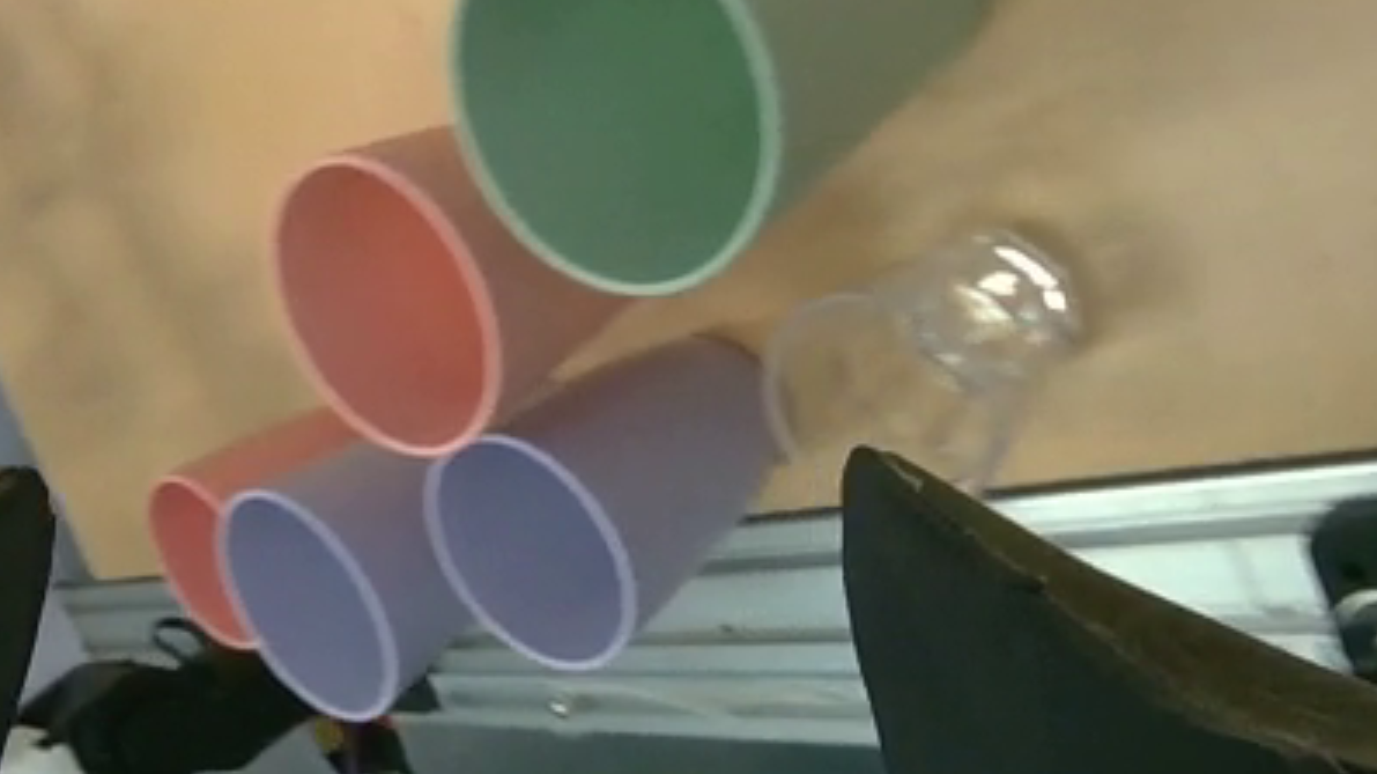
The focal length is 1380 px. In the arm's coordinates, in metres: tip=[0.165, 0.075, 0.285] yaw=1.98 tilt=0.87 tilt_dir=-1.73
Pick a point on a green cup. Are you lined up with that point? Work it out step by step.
Green cup: at (671, 46)
Going straight down, the gripper lands at: (1254, 36)
Offset right in the picture ≈ -0.108 m
Offset up in the picture ≈ -0.006 m
Picture right, in the arm's axes = (cos(yaw), sin(yaw)) = (cos(1.98), sin(1.98)) = (-0.398, 0.917)
Picture up, in the arm's axes = (-sin(yaw), cos(yaw)) = (-0.917, -0.398)
Move = offset right × picture right + offset up × picture up = -0.108 × (-0.398, 0.917) + (-0.006) × (-0.917, -0.398) = (0.048, -0.097) m
Target = tip + move = (0.165, 0.075) + (0.048, -0.097) = (0.213, -0.022) m
Distance to move = √(0.048² + (-0.097)²) = 0.108 m
Lined up (within 0.02 m)? 0.108 ≥ 0.02, so no
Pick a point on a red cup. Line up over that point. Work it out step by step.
Red cup: at (431, 324)
Going straight down, the gripper lands at: (1254, 36)
Offset right in the picture ≈ -0.183 m
Offset up in the picture ≈ -0.102 m
Picture right, in the arm's axes = (cos(yaw), sin(yaw)) = (cos(1.98), sin(1.98)) = (-0.398, 0.917)
Picture up, in the arm's axes = (-sin(yaw), cos(yaw)) = (-0.917, -0.398)
Move = offset right × picture right + offset up × picture up = -0.183 × (-0.398, 0.917) + (-0.102) × (-0.917, -0.398) = (0.166, -0.127) m
Target = tip + move = (0.165, 0.075) + (0.166, -0.127) = (0.331, -0.052) m
Distance to move = √(0.166² + (-0.127)²) = 0.209 m
Already lined up (within 0.02 m)? 0.209 ≥ 0.02, so no
